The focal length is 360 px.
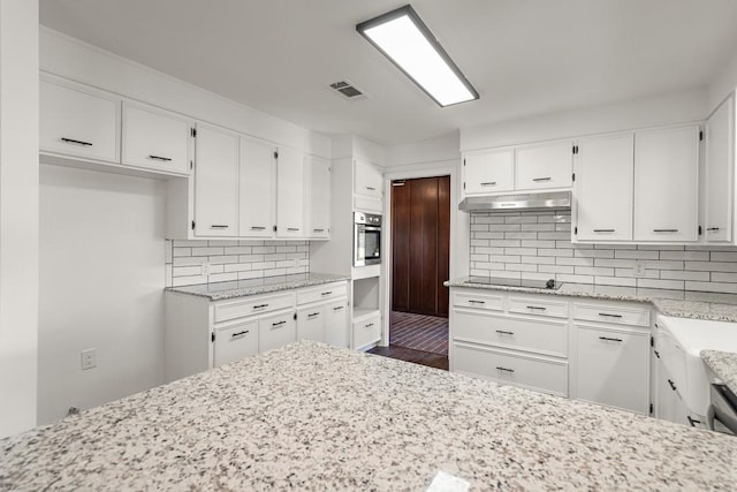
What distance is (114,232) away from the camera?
255cm

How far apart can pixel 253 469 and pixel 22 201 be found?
1.59 meters

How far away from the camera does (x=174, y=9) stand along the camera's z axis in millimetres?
1816

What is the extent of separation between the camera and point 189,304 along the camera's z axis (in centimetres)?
265

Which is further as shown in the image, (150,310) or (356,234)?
(356,234)

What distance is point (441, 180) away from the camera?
233 inches

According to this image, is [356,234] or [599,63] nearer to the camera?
[599,63]

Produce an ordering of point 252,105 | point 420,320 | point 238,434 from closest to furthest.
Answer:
1. point 238,434
2. point 252,105
3. point 420,320

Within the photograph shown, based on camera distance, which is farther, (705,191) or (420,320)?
(420,320)

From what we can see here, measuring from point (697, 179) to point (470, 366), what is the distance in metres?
2.23

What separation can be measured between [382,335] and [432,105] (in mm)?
2737

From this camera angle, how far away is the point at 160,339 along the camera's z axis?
2.81 metres

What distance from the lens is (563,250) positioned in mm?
3344

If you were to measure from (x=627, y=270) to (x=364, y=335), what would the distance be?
2.63m

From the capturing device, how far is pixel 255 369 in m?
1.11

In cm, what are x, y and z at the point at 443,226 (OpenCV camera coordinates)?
(124, -32, 593)

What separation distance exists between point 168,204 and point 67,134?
850 mm

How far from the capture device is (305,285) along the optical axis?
10.7ft

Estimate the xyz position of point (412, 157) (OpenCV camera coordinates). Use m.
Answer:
(0.52, -1.05, 4.27)

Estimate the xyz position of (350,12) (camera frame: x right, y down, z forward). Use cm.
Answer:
(-9, -117, 181)

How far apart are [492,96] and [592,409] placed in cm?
253

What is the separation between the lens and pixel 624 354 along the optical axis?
2.59 metres

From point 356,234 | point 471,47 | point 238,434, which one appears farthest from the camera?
point 356,234
